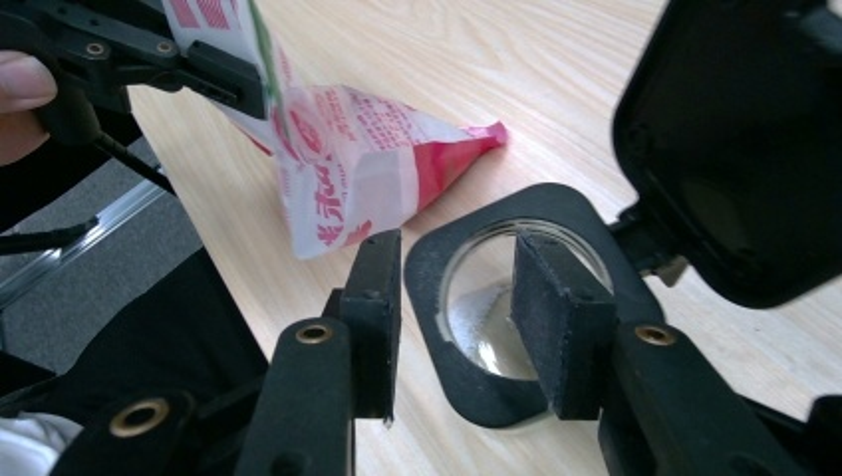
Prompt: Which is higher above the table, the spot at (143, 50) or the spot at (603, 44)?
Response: The spot at (143, 50)

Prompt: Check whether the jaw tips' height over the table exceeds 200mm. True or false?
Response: False

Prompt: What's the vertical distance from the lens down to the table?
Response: Roughly 226mm

